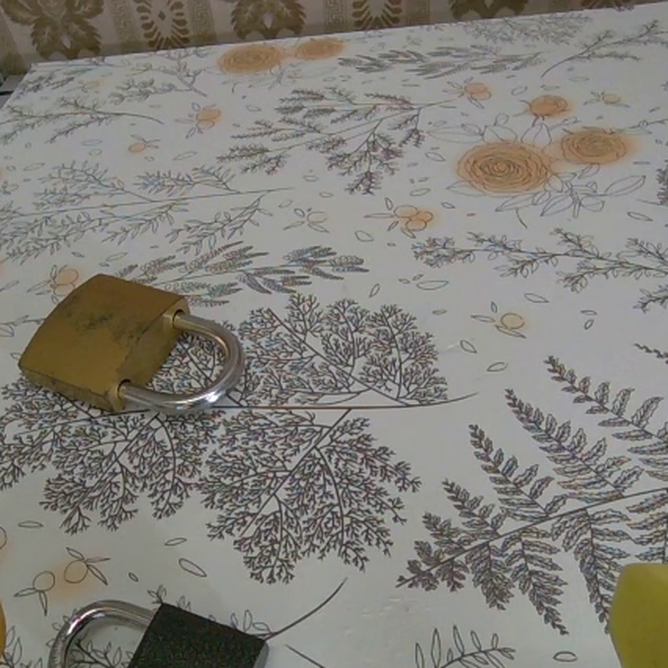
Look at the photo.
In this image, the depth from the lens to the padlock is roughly 20 centimeters.
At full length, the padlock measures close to 7 centimeters.
